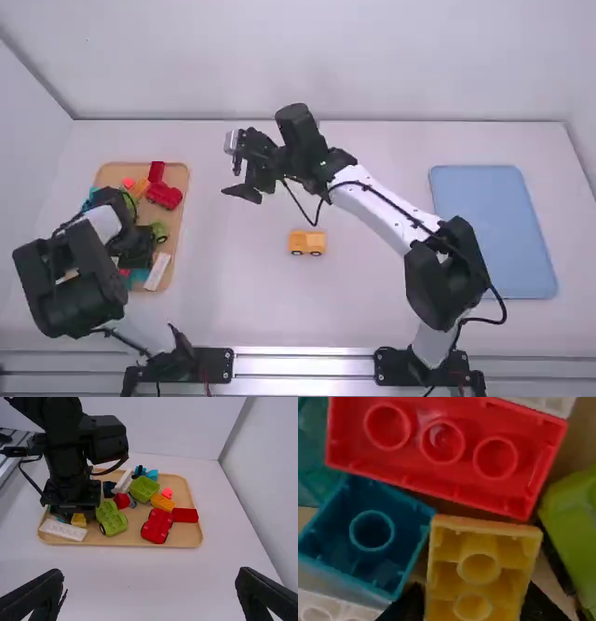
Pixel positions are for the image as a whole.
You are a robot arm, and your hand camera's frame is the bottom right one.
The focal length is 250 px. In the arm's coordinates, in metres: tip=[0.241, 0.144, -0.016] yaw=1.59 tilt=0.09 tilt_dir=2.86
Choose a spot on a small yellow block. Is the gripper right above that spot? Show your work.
Small yellow block: pixel (474, 573)
Spot straight below the gripper: (471, 594)
Offset right in the picture ≈ 0.001 m
Offset up in the picture ≈ 0.015 m
Picture right, in the arm's axes = (cos(yaw), sin(yaw)) = (cos(1.59), sin(1.59)) = (-0.019, 1.000)
Picture up, in the arm's axes = (-sin(yaw), cos(yaw)) = (-1.000, -0.019)
Move = offset right · picture right + offset up · picture up = 0.001 · (-0.019, 1.000) + 0.015 · (-1.000, -0.019) = (-0.015, 0.001) m
New position = tip + move = (0.241, 0.144) + (-0.015, 0.001) = (0.226, 0.145) m
Distance to move = √((-0.015)² + 0.001²) = 0.015 m
Lined up (within 0.02 m)? 0.015 < 0.02, so yes
